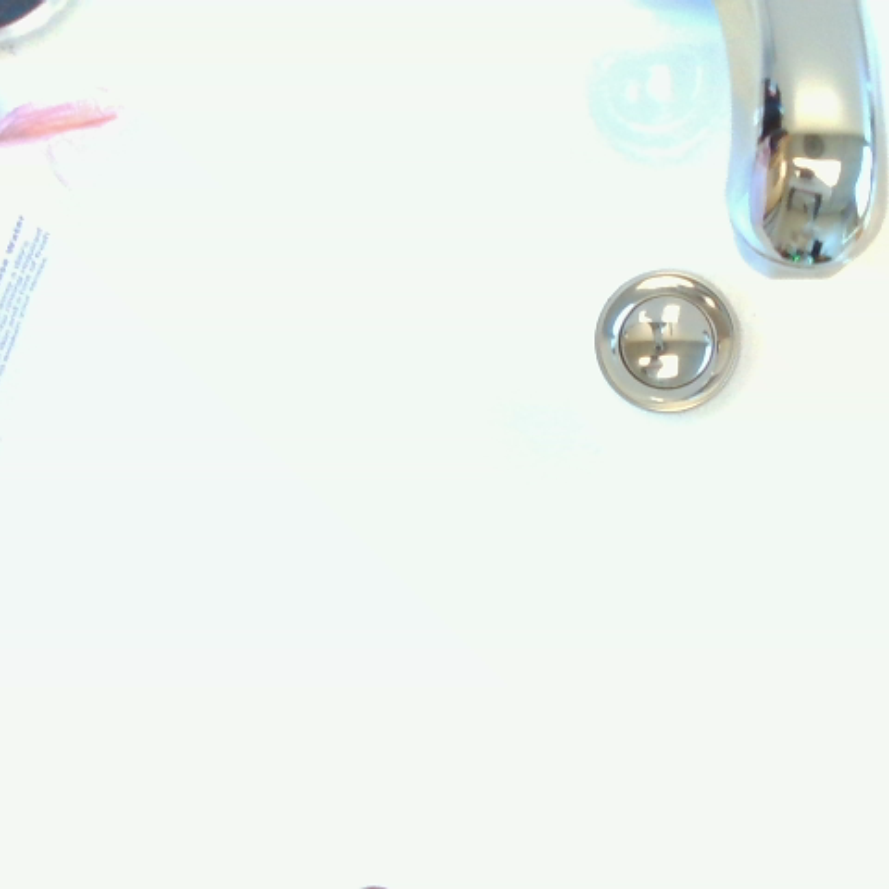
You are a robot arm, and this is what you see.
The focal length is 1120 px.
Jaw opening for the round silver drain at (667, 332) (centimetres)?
5.0 centimetres.
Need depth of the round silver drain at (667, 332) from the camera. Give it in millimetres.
407 millimetres.
